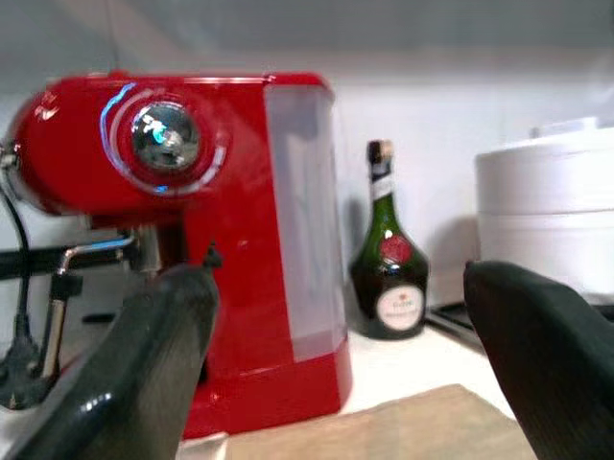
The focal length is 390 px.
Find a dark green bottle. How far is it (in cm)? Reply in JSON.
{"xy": [388, 264], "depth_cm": 45.9}
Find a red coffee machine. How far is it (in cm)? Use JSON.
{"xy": [191, 219], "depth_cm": 29.0}
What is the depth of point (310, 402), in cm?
31.9
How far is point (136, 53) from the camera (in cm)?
48.8
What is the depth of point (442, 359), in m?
0.406
